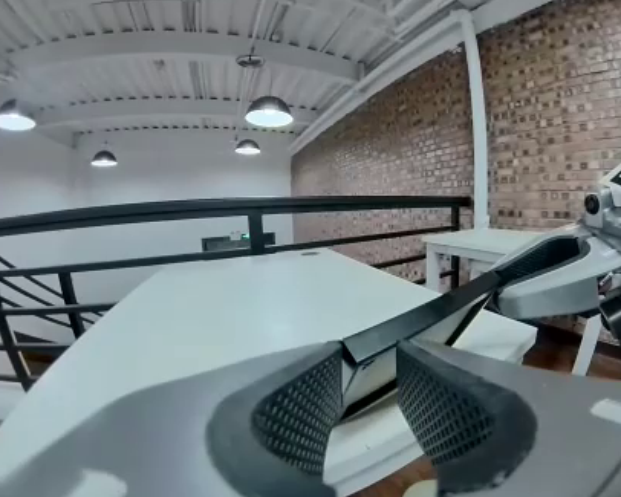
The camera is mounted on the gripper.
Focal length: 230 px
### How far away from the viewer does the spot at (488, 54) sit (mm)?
1113 millimeters

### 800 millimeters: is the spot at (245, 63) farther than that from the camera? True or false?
true

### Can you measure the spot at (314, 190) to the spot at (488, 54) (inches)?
162.0 inches

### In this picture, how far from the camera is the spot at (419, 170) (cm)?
210.7 centimeters

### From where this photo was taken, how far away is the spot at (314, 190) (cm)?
501.3 centimeters

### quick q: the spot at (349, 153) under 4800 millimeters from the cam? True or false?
true

